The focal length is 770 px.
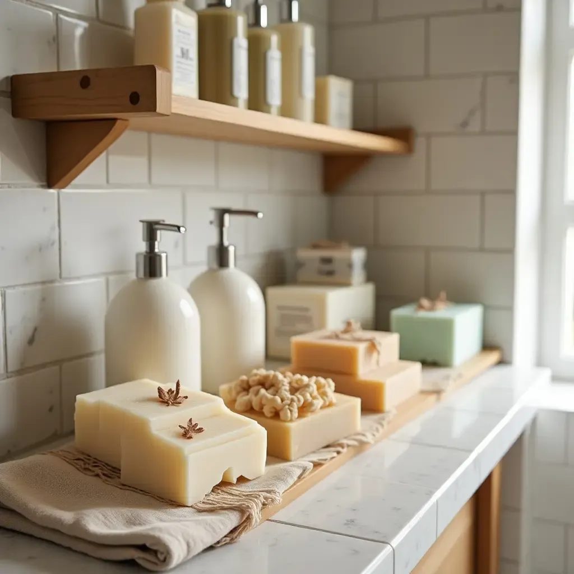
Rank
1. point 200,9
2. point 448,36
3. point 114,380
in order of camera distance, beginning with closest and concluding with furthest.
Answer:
point 114,380 → point 200,9 → point 448,36

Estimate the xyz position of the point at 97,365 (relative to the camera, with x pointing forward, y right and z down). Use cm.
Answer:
(110, -27, 11)

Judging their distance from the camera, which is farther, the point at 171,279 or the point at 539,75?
the point at 539,75

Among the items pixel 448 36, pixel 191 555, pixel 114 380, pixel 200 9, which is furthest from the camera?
pixel 448 36

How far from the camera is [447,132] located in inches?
64.3

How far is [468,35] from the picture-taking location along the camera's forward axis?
5.22 feet

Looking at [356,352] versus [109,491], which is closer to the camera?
[109,491]

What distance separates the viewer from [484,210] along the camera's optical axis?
1606mm

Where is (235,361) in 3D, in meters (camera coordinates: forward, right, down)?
(1.18, -0.08, 0.11)

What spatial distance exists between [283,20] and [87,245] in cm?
55

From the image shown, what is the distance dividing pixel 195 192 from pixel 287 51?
287mm

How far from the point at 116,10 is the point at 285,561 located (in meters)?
0.78

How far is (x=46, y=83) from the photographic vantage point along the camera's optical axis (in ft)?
2.95

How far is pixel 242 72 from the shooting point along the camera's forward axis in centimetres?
111

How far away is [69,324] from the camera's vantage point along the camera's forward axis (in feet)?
3.44

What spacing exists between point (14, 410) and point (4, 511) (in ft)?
0.71

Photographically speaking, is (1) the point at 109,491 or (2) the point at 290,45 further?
(2) the point at 290,45

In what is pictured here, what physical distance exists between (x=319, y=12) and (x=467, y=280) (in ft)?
2.21

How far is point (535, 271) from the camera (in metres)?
1.73

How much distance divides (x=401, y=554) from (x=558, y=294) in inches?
43.9

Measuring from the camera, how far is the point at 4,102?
920mm

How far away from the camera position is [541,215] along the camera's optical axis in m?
1.74

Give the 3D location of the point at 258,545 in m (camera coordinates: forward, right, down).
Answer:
(0.74, -0.03, 0.25)
